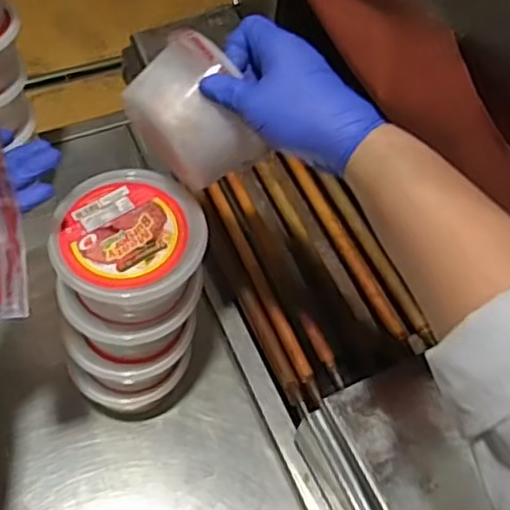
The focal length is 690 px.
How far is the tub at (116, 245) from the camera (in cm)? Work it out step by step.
Endpoints: (48, 245), (207, 245)
Physical size ~ 12.6 cm
Apparent size = 207 - 48 = 159 px
Distance = focal length * physical size / apparent size = 690 * 12.6 / 159 = 54.7 cm
